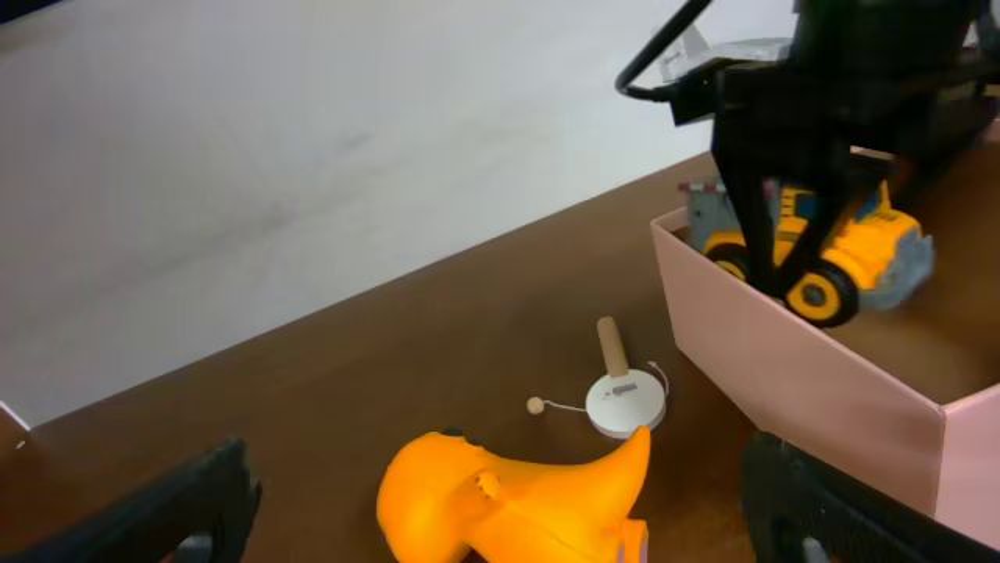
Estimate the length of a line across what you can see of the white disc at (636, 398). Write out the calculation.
True size ≈ 5.0 cm
Opposite edges: (589, 417), (663, 389)
Size in the image = √((663 - 589)² + (417 - 389)²) = 79 px
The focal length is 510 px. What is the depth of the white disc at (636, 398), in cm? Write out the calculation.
Depth = focal length · true size / size in the image = 510 · 5.0 / 79 = 32.3 cm
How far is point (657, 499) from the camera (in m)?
0.269
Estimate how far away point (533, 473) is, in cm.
23.6
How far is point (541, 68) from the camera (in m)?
0.563
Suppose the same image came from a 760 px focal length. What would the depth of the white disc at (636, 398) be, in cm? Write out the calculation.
Depth = focal length · true size / size in the image = 760 · 5.0 / 79 = 48.1 cm
